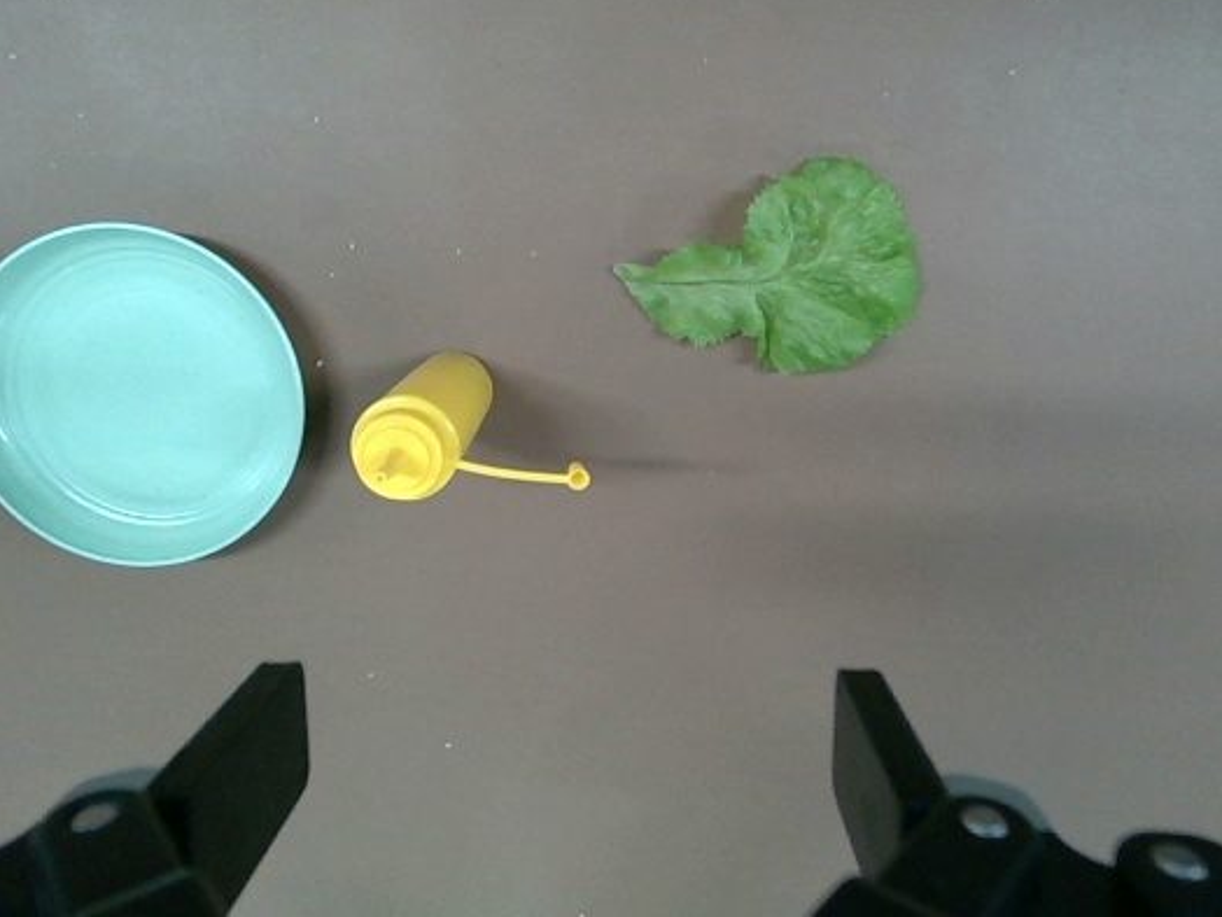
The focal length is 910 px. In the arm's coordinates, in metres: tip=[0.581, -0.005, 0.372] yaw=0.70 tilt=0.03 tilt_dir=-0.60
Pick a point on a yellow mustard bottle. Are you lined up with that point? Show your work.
Yellow mustard bottle: at (423, 428)
Spot straight below the gripper: (607, 373)
Gap right in the image: about -0.077 m
Gap up in the image: about 0.001 m
Image right, in the arm's axes = (cos(yaw), sin(yaw)) = (cos(0.70), sin(0.70)) = (0.765, 0.644)
Image up, in the arm's axes = (-sin(yaw), cos(yaw)) = (-0.644, 0.765)
Move = gap right * image right + gap up * image up = -0.077 * (0.765, 0.644) + 0.001 * (-0.644, 0.765) = (-0.060, -0.049) m
Goal = tip + move = (0.581, -0.005) + (-0.060, -0.049) = (0.521, -0.054) m
Length of the move = sqrt((-0.060)^2 + (-0.049)^2) = 0.077 m
Lined up (within 0.02 m)? 0.077 >= 0.02, so no
